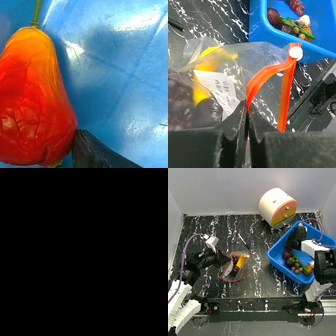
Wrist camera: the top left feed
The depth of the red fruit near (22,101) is 0.119 m.
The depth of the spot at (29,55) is 0.133 m.
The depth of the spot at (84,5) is 0.162 m.
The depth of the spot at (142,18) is 0.162 m.
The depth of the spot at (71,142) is 0.133 m.
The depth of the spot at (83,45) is 0.165 m.
